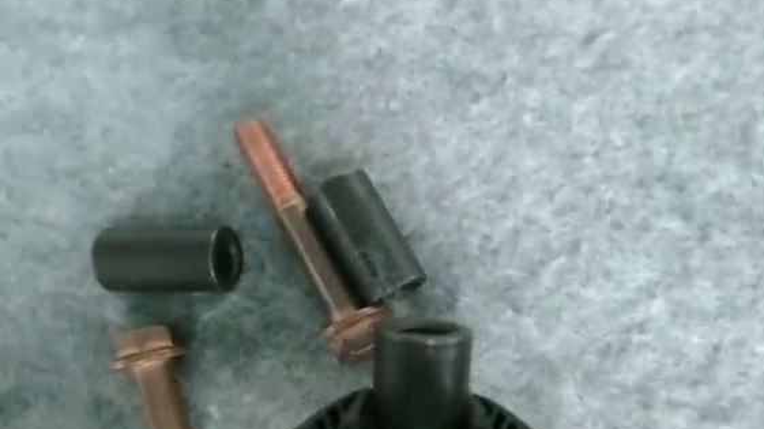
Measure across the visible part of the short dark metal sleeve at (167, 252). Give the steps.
True size ≈ 1.7 cm
Opposite edges: (167, 228), (167, 292)
Apparent size = 292 − 228 = 64 px
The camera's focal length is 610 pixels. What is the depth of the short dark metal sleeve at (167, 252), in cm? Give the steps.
Depth = focal length × true size ÷ apparent size = 610 × 1.7 ÷ 64 = 16.2 cm
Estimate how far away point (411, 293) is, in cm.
16.6
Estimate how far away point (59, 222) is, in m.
0.178
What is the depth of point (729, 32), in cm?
16.7
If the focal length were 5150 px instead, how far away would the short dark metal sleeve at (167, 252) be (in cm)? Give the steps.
Depth = focal length × true size ÷ apparent size = 5150 × 1.7 ÷ 64 = 136.8 cm
